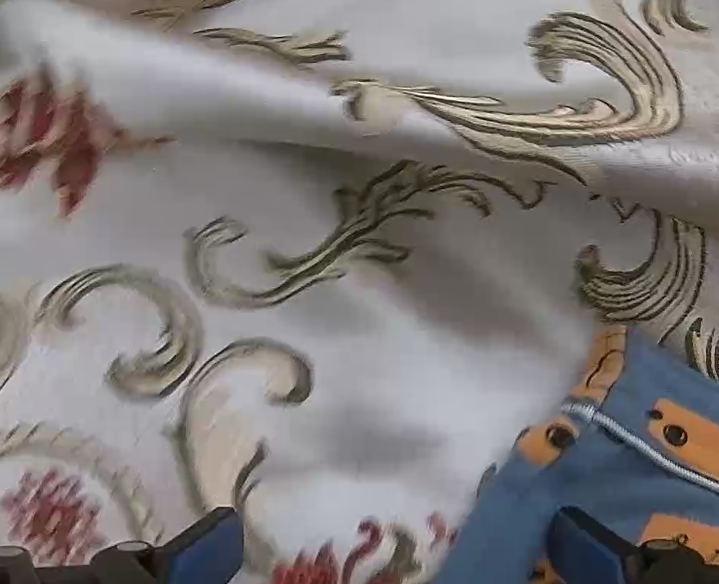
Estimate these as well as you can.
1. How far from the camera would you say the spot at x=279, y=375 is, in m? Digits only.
0.168
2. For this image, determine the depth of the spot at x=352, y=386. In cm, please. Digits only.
16.2
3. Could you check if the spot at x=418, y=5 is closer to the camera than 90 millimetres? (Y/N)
N
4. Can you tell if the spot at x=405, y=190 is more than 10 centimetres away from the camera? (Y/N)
Y
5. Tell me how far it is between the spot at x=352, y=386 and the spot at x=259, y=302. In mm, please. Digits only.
42
